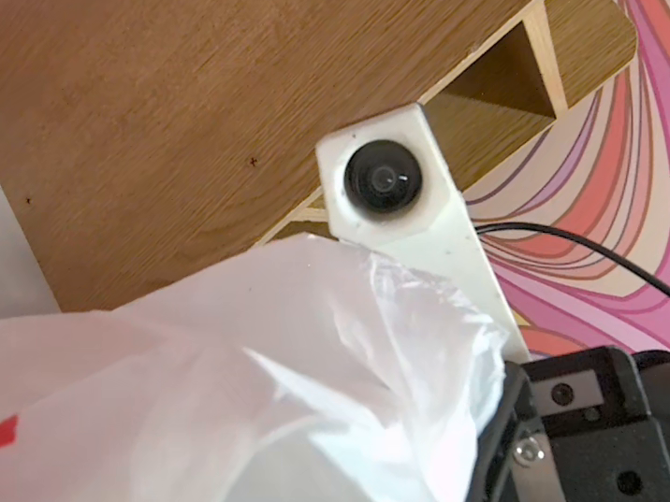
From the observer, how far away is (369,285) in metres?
0.115

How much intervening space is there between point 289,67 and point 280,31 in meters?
0.020

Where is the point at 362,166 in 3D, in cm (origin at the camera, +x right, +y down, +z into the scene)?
(0.7, -2.3, 18.1)

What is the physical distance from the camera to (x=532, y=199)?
2.270 feet

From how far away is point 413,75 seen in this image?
31.1 cm

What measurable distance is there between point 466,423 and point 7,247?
372 mm

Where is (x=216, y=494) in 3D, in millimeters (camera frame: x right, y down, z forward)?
(-15, 28, 76)

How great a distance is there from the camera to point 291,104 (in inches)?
13.22

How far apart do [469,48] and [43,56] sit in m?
0.277

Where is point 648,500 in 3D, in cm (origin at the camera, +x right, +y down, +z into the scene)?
(7.9, 5.9, 16.8)

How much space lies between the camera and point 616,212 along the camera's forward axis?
0.661m

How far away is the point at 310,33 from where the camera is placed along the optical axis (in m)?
0.331

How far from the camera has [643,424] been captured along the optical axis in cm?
17.1

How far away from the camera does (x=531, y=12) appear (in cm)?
30.6

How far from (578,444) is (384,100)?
0.626 feet

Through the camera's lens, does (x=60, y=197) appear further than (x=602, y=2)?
No

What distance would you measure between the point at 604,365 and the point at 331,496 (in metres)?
0.131

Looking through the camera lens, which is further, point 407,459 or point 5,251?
point 5,251

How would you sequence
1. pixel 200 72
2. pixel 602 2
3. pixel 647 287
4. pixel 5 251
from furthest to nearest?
pixel 647 287 → pixel 602 2 → pixel 5 251 → pixel 200 72

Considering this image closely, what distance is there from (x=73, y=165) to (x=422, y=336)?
34.4 centimetres

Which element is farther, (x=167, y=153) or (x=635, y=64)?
(x=635, y=64)

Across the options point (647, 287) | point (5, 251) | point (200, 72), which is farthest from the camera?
point (647, 287)

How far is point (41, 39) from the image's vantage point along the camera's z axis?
1.317 ft
